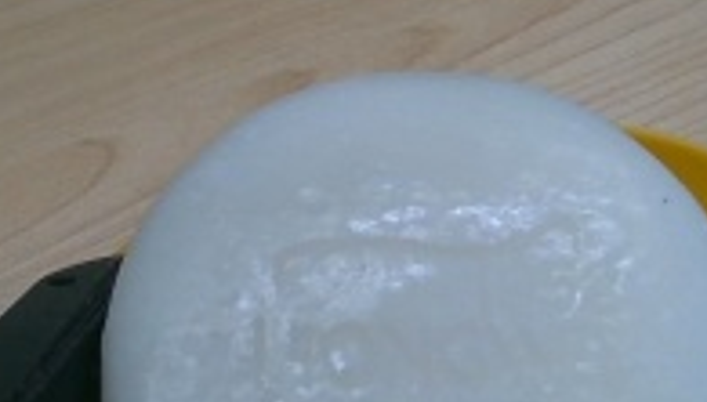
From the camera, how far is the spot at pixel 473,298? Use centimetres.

About 7.2 centimetres.

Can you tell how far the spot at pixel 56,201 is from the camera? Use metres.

About 0.173 metres.

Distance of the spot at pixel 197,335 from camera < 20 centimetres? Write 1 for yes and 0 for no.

1

